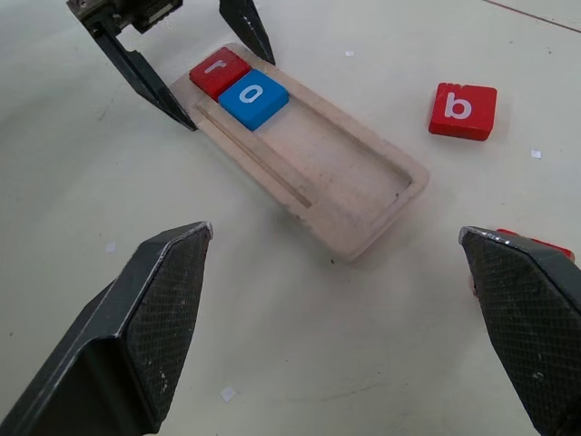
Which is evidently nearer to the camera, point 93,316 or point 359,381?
point 93,316

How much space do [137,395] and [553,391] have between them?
0.074 metres

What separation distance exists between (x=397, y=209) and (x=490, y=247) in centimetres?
7.4

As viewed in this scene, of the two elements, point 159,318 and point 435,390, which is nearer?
point 159,318

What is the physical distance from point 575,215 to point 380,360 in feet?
0.354

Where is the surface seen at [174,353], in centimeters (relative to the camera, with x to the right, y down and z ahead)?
(-2.3, 2.8, 7.4)

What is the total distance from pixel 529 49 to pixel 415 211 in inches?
5.14

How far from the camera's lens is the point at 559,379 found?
0.206 ft

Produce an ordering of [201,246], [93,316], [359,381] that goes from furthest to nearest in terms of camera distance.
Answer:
[359,381]
[201,246]
[93,316]

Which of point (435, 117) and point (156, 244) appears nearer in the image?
point (156, 244)

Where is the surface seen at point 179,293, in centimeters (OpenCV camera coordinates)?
(-2.3, 1.7, 7.9)

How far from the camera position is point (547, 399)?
65 millimetres

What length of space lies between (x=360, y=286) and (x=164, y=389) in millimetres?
99

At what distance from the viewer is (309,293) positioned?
0.152m

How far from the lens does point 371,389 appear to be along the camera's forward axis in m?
0.133

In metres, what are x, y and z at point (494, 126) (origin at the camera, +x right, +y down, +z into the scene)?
(0.107, -0.046, 0.181)

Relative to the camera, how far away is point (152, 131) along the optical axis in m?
0.215

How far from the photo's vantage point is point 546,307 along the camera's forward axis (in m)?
0.067

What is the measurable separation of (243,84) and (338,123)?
63 millimetres

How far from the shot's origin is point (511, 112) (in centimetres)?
18.4

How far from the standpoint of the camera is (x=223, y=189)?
18.7cm

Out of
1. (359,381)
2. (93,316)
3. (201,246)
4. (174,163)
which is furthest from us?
(174,163)

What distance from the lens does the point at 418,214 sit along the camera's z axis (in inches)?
6.39
